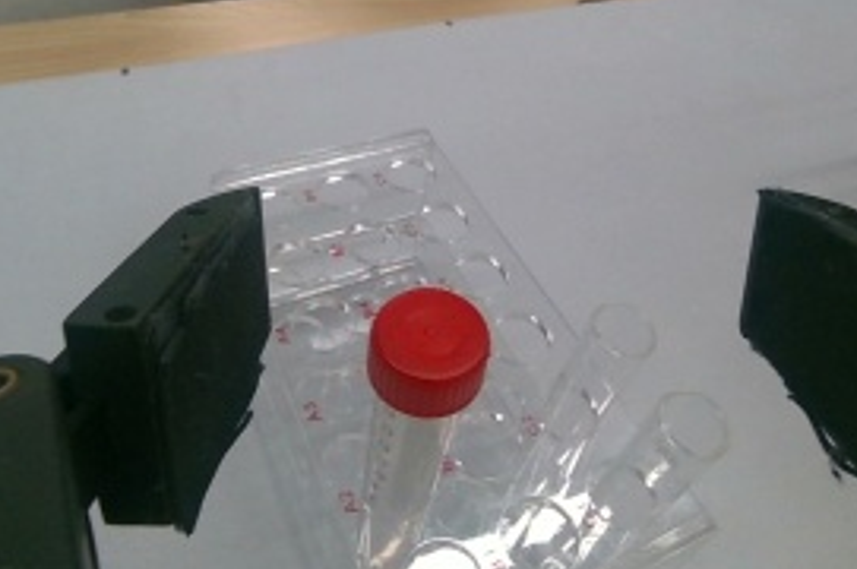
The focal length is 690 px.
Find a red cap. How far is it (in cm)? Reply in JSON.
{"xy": [428, 352], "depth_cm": 11.5}
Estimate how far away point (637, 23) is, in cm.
47.7
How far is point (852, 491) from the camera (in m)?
0.24
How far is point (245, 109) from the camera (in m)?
0.36
